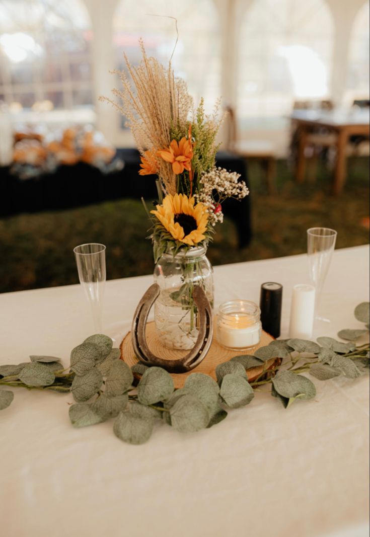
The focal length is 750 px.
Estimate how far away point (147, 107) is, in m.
1.113
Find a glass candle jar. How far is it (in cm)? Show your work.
Location: (239, 325)
Edge pixels: (238, 350), (239, 300)
Apparent size = sqrt((239 - 238)^2 + (350 - 300)^2) = 50 px
Real size: about 8.2 cm
Depth = focal length * real size / apparent size = 750 * 8.2 / 50 = 123.0 cm
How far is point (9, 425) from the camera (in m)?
1.088
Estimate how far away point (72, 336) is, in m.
1.327
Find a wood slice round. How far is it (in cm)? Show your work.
Location: (203, 367)
Edge pixels: (121, 351), (275, 361)
Apparent size = sqrt((275 - 121)^2 + (361 - 351)^2) = 154 px
Real size: about 25.4 cm
Depth = focal length * real size / apparent size = 750 * 25.4 / 154 = 123.7 cm
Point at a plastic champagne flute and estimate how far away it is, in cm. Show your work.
Location: (320, 259)
Edge pixels: (318, 319), (321, 227)
Apparent size = sqrt((321 - 318)^2 + (319 - 227)^2) = 92 px
Real size: about 16.3 cm
Depth = focal length * real size / apparent size = 750 * 16.3 / 92 = 132.9 cm
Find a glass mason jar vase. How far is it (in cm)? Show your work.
Location: (181, 296)
Edge pixels: (172, 347), (188, 249)
Apparent size = sqrt((188 - 172)^2 + (347 - 249)^2) = 99 px
Real size: about 16.0 cm
Depth = focal length * real size / apparent size = 750 * 16.0 / 99 = 121.2 cm
